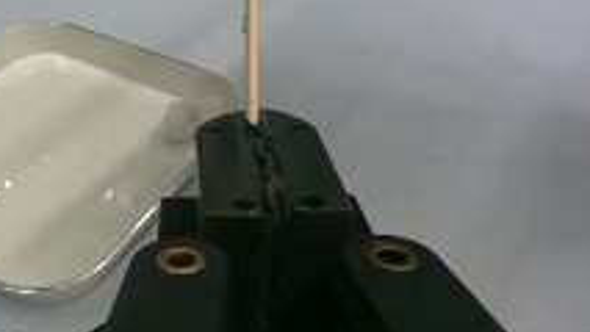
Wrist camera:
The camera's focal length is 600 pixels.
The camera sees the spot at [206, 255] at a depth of 2.9 inches.
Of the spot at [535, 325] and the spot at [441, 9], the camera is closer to the spot at [535, 325].
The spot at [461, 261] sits 10.2 inches from the camera.
